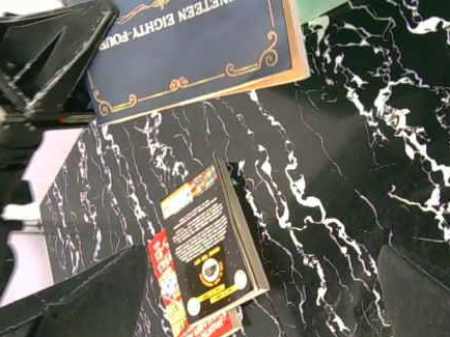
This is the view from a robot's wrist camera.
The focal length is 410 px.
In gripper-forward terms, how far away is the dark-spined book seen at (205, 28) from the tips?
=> about 138mm
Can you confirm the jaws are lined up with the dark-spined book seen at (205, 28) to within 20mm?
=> no
